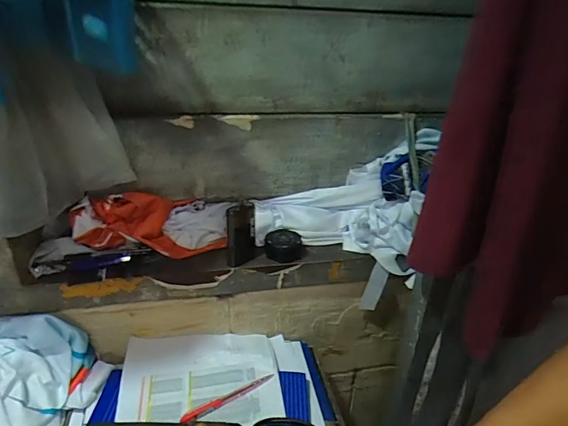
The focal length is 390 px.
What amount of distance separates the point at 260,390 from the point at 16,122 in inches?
17.71

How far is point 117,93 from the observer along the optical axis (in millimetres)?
488

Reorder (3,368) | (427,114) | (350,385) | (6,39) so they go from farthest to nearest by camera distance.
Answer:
1. (350,385)
2. (427,114)
3. (3,368)
4. (6,39)

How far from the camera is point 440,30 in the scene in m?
0.545

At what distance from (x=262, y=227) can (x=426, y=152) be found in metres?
0.276

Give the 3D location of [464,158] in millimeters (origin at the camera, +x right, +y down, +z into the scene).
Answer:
(218, -66, 470)

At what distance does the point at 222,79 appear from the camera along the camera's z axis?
0.522 metres

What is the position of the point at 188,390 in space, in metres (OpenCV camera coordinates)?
(-0.133, 0.249, 0.542)

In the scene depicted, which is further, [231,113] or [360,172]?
[360,172]

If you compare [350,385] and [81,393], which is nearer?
[81,393]

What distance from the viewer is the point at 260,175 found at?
0.602m

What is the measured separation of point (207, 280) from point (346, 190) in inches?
10.21

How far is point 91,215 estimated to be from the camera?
551 millimetres

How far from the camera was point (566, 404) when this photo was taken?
0.314 m

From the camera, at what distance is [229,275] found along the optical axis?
569 mm

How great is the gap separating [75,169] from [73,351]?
25.5 centimetres

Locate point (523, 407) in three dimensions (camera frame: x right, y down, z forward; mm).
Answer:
(201, 164, 326)

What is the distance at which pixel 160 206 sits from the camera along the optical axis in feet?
1.850

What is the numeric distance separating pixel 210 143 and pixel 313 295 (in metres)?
0.287

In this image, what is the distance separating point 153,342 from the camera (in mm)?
597

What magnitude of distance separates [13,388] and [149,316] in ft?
0.590

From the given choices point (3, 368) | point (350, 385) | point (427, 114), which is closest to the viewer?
point (3, 368)

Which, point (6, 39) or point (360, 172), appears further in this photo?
point (360, 172)
